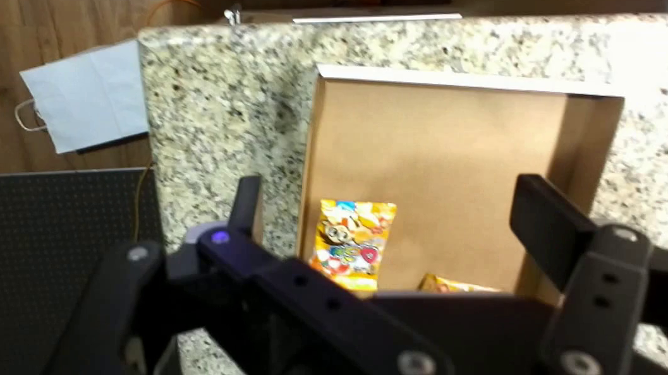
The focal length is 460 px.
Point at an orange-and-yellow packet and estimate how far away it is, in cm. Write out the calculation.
Position in the image: (354, 225)
Opposite edges: (316, 236), (383, 248)
Size in pixels = √((383 - 316)² + (248 - 236)²) = 68 px
Real size ≈ 8.1 cm
Distance = focal length · real size / size in pixels = 460 · 8.1 / 68 = 54.8 cm
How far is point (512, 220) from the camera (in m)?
0.163
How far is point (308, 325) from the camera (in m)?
0.080
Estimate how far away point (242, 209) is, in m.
0.130
